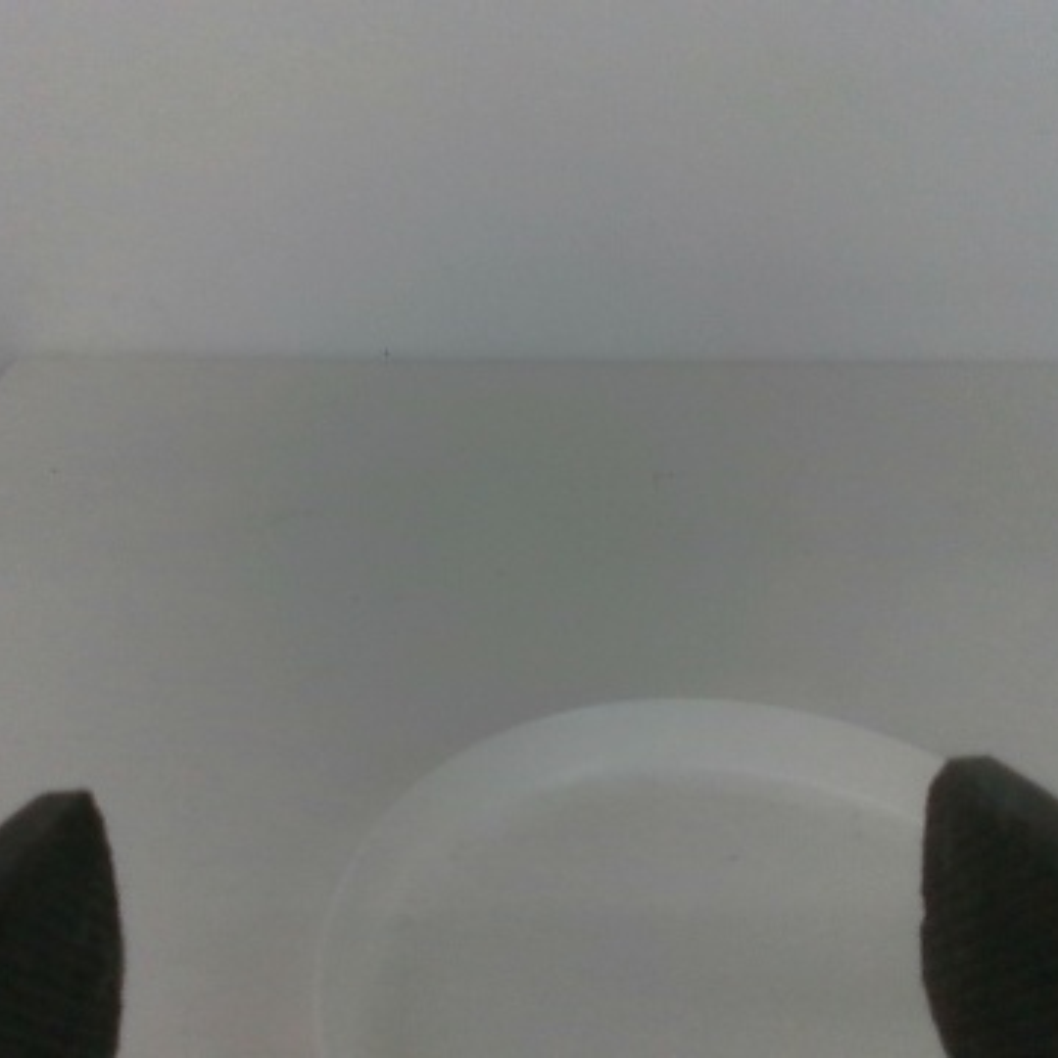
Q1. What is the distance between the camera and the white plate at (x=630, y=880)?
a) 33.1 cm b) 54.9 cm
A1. a)

